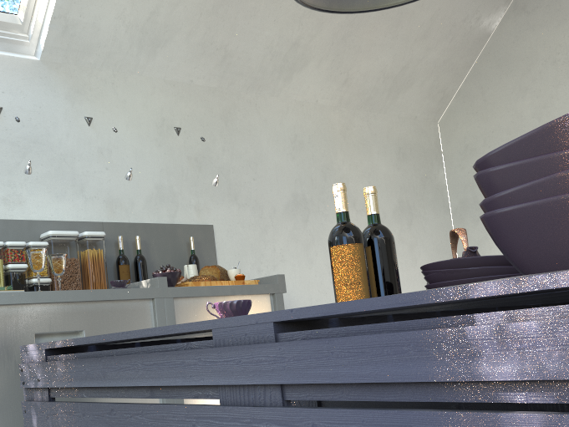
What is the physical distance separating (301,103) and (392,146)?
0.94 meters

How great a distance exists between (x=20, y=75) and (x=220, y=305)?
2.70 m

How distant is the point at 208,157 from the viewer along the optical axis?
4.52 meters

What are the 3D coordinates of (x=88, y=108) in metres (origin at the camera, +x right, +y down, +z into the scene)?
(-1.07, -0.59, 4.00)

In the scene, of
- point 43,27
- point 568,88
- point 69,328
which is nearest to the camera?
point 69,328

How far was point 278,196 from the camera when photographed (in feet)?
16.0

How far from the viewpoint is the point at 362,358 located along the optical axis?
816mm

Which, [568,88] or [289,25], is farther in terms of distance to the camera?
[568,88]

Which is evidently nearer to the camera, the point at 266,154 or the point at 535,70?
the point at 266,154

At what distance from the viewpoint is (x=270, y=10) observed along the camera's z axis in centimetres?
458

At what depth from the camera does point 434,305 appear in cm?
84

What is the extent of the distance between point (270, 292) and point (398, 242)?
195cm

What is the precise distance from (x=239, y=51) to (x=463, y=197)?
2340mm

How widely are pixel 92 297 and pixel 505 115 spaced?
149 inches

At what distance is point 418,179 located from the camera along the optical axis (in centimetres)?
591

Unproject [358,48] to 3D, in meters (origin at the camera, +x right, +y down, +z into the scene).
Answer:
(0.49, -1.10, 5.21)

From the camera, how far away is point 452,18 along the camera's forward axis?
558 cm

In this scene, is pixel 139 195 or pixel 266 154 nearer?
pixel 139 195

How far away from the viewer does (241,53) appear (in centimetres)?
464

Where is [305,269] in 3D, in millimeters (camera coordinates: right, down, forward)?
(129, 370, 4890)

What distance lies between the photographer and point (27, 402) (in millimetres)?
1446

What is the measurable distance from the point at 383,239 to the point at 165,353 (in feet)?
3.29

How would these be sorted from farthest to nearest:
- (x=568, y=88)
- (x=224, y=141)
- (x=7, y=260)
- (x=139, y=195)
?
(x=568, y=88)
(x=224, y=141)
(x=139, y=195)
(x=7, y=260)
